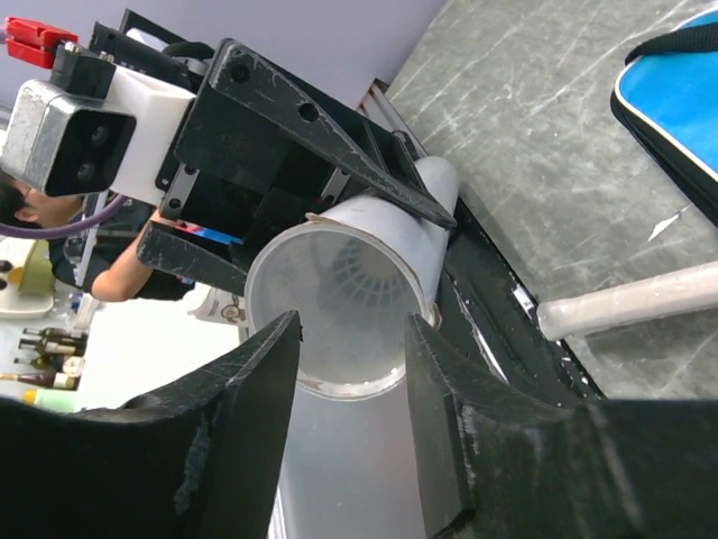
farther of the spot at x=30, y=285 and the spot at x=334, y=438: the spot at x=30, y=285
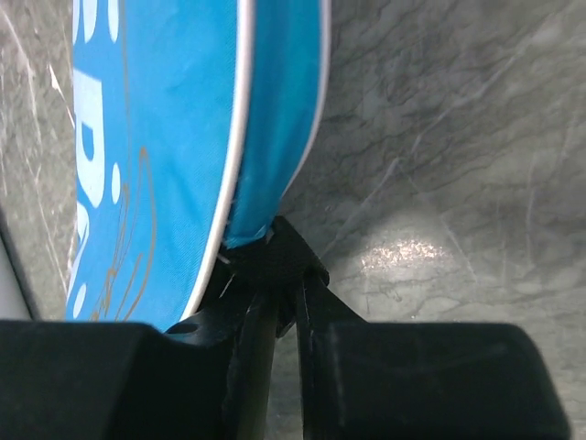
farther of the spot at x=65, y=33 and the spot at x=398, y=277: the spot at x=65, y=33
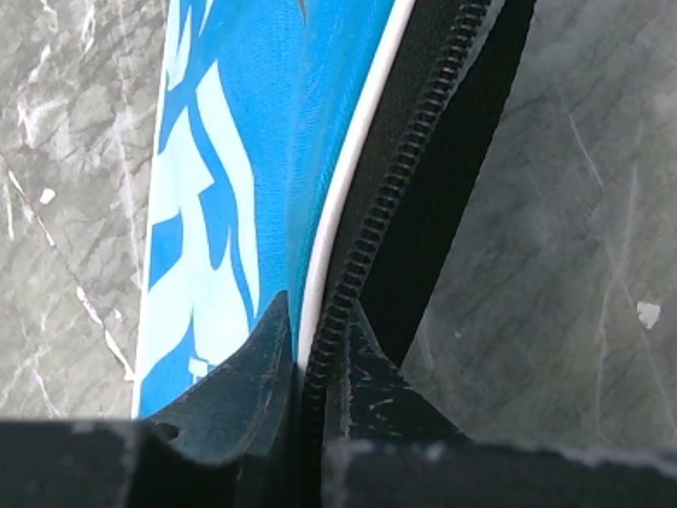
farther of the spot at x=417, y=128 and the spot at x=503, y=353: the spot at x=503, y=353
